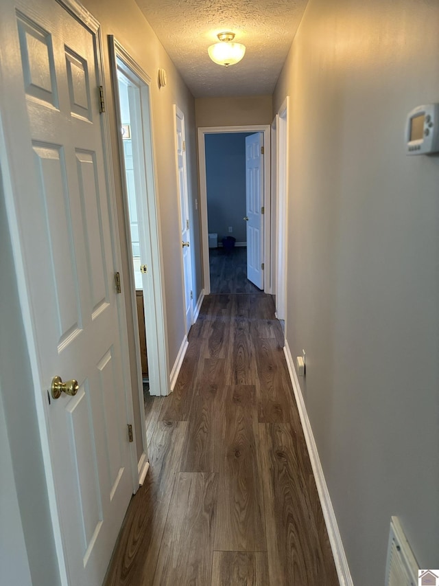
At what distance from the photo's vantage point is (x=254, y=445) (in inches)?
95.5

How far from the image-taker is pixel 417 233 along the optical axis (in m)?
0.86

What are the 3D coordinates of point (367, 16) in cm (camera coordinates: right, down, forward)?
(43, -80, 119)

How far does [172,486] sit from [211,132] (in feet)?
13.8

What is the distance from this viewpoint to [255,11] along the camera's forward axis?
241cm

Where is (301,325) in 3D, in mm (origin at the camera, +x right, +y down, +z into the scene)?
(543, 218, 2738)

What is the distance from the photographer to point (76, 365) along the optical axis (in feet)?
4.48

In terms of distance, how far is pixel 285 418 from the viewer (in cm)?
270

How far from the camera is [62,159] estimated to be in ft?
4.17

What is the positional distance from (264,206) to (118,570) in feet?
14.2

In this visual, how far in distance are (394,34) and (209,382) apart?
2.62 metres

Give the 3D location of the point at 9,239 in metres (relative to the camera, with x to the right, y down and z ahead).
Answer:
(-0.51, -0.13, 1.00)

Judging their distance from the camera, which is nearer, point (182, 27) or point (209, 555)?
point (209, 555)

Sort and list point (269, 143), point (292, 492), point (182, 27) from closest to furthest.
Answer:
1. point (292, 492)
2. point (182, 27)
3. point (269, 143)

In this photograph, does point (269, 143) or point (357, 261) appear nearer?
point (357, 261)

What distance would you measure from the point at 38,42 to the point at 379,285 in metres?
1.14

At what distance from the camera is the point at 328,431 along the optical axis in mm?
1848

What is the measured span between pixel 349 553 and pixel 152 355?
1775 mm

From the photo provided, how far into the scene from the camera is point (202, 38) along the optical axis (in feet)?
9.34

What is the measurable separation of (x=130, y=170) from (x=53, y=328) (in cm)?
214

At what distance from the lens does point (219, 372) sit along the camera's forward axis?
11.1 feet

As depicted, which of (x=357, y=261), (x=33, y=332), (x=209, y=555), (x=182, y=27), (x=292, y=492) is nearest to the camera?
(x=33, y=332)
